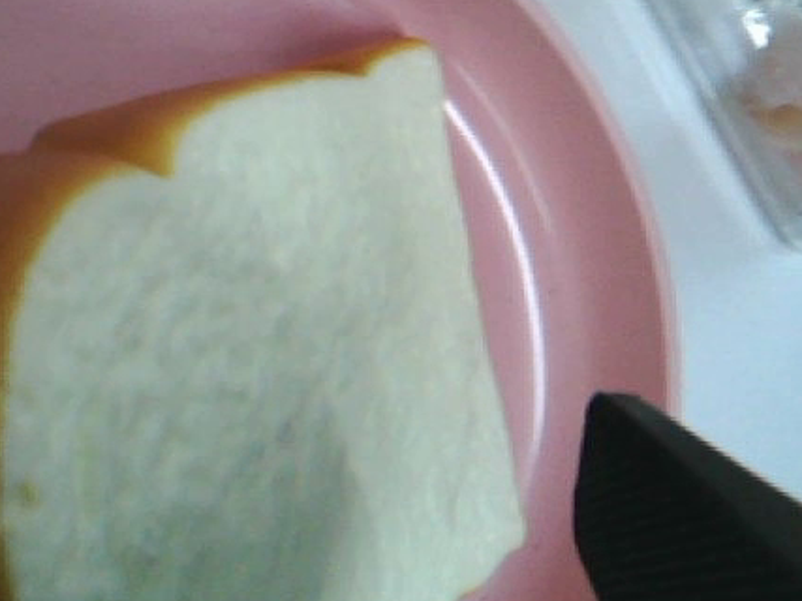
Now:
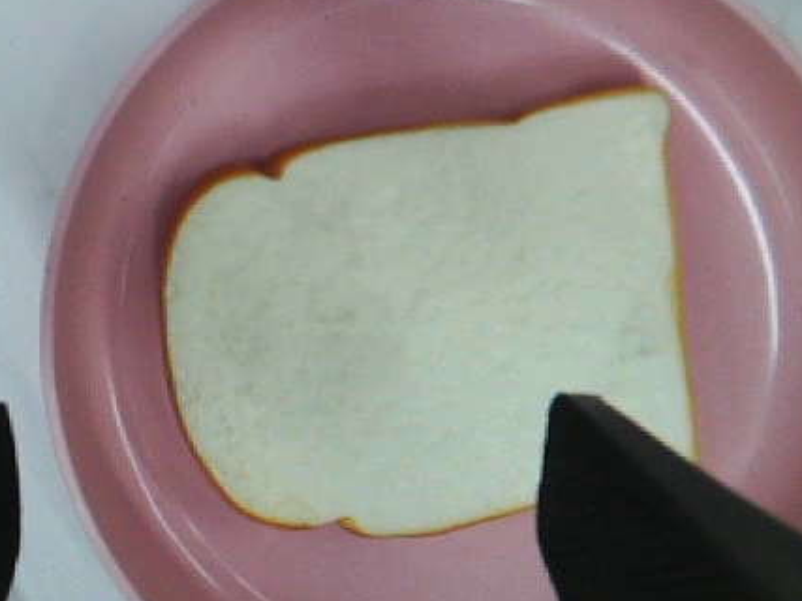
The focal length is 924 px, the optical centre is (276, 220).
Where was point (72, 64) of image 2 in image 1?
out of view
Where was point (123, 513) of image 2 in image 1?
out of view
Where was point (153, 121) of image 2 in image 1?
out of view
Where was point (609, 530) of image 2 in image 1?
on the gripper
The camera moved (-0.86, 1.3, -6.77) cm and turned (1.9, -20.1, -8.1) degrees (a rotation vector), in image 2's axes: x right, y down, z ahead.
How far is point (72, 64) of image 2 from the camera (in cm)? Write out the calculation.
In image 1: out of view, so can't triangulate
Depth by eye ≈ 25.4 cm
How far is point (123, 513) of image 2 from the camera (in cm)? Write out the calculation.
In image 1: out of view, so can't triangulate
Depth by eye ≈ 23.7 cm
